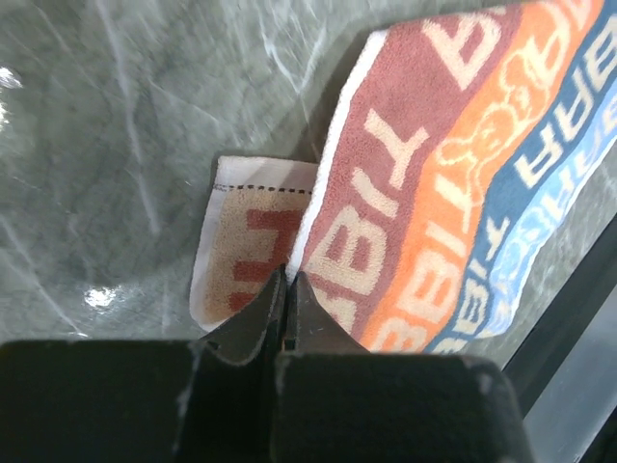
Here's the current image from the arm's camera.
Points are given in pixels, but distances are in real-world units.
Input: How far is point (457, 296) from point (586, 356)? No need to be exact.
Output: 40 cm.
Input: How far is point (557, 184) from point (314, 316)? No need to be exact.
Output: 27 cm.
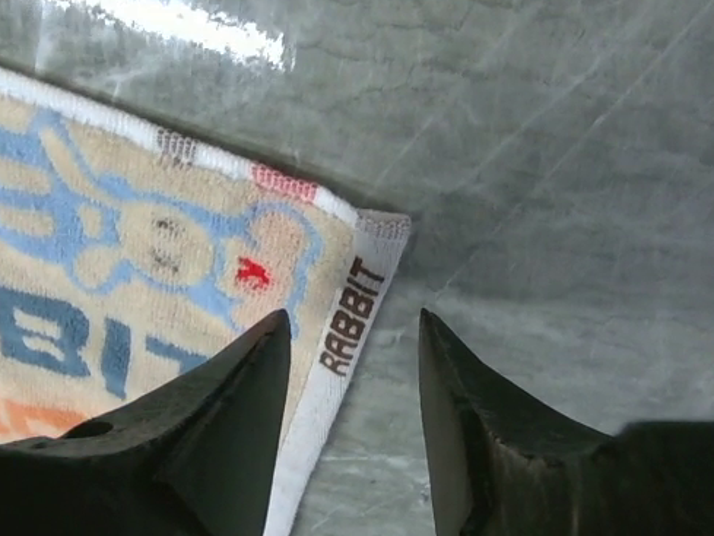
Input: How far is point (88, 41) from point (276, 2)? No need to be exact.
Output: 5 cm.
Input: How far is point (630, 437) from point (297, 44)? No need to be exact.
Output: 11 cm.
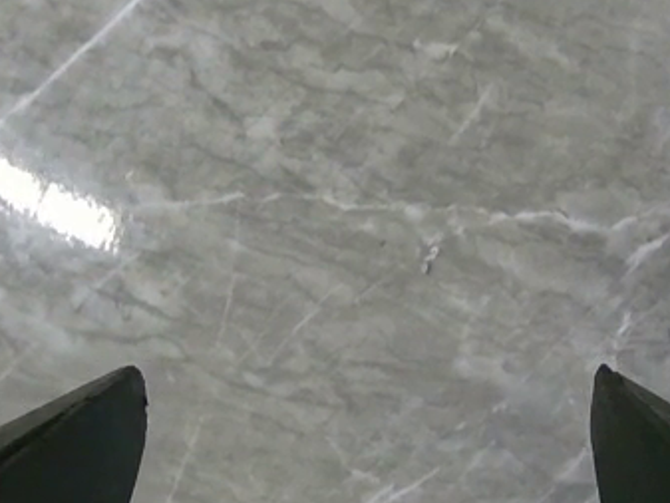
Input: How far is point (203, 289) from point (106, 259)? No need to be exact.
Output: 4 cm.
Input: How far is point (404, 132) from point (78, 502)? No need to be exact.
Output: 23 cm.
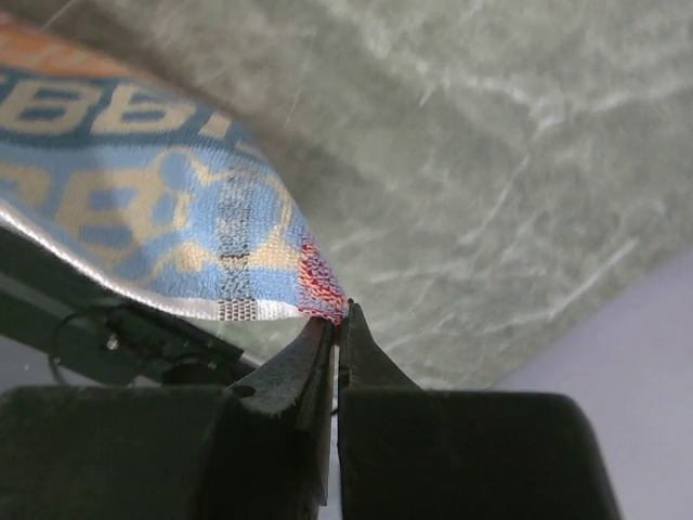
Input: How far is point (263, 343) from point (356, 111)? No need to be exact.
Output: 23 cm.
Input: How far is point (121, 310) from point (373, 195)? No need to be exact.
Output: 25 cm.
